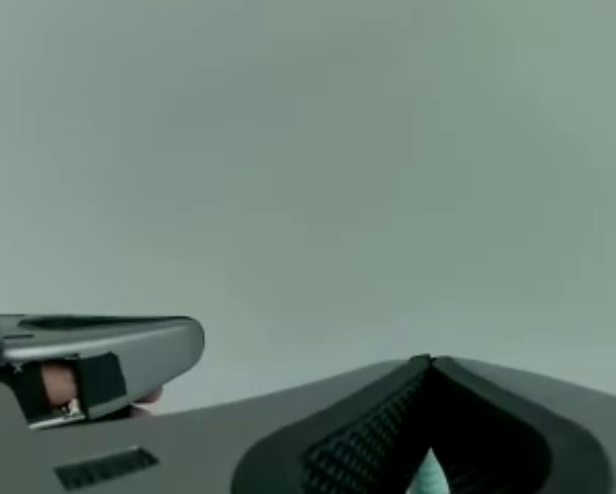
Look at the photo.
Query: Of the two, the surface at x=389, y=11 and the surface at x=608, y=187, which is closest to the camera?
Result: The surface at x=608, y=187 is closest.
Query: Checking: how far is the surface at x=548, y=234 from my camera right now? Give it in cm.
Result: It's about 19 centimetres away.
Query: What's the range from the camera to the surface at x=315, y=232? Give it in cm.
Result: 24 centimetres, roughly.
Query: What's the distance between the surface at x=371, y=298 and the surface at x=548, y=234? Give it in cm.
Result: It's about 15 centimetres.
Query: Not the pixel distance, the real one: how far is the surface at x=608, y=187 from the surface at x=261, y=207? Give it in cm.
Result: That's roughly 30 centimetres.
